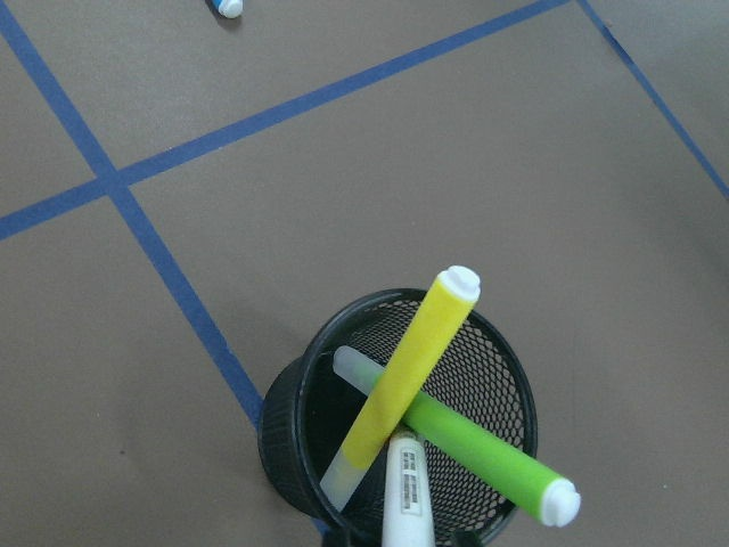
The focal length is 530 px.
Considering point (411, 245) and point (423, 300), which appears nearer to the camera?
point (423, 300)

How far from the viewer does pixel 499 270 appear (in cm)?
32.4

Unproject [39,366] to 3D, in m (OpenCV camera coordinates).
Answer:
(-0.141, 0.039, 0.229)

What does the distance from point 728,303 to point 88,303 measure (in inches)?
16.31

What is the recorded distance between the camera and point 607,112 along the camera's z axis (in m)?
0.40

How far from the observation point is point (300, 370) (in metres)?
0.17

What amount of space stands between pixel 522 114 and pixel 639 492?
25.3cm

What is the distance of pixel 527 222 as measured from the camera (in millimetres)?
343

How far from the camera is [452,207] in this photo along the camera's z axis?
327 mm

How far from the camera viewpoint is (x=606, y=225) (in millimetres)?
365

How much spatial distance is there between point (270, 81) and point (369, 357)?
0.17m

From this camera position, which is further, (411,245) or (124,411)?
(411,245)

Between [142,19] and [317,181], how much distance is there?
0.13 meters

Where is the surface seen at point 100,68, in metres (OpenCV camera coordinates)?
(-0.140, -0.109, 0.279)

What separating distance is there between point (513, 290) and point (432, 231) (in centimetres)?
6.1

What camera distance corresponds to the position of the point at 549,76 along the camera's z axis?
39.2 centimetres

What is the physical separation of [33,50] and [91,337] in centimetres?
15.4

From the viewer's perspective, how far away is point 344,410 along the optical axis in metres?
0.27

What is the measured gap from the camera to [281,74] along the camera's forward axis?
315 millimetres

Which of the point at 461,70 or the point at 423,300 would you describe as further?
the point at 461,70

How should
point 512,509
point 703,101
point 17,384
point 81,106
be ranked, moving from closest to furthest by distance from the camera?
point 512,509 → point 17,384 → point 81,106 → point 703,101

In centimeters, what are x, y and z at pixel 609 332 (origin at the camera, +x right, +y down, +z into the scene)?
(15.6, 3.6, 33.7)

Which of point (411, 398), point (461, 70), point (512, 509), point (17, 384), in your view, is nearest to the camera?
point (512, 509)
